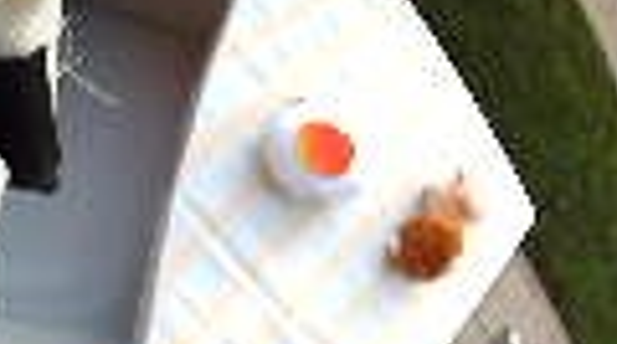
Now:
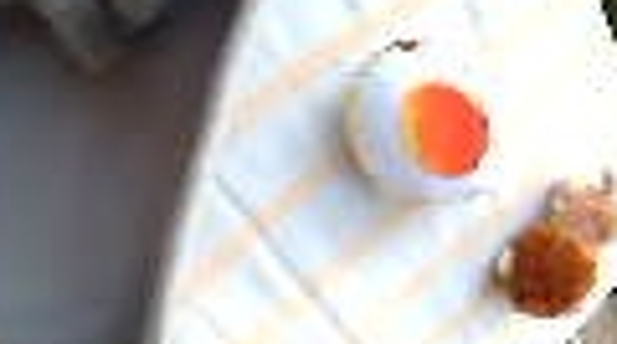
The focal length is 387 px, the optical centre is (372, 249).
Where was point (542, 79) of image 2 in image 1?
[402, 113]
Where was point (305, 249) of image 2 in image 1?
[244, 240]
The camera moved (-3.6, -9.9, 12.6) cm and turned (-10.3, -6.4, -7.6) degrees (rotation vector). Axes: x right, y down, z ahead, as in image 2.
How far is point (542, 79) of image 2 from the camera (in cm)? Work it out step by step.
Same point in image 1: (402, 113)
Lens distortion: too large to triangulate
Depth by eye ≈ 32.4 cm
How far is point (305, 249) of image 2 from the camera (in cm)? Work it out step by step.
Same point in image 1: (244, 240)
Lens distortion: small
With the camera's turn undone = (244, 240) rotated by (10.3, 6.4, 7.6) degrees = (295, 157)
Parallax in y = 157 − 249 = -92 px
Pixels from centre = 157 − 249 = -92 px
Depth = (focal length × move down − pixels from centre × move ahead) / parallax = (387 × (-9.9) − (-92) × 12.6) / (-92) = (-3831.3 − (-1159.2)) / (-92) = -2672.1 / (-92) = 29.0 cm
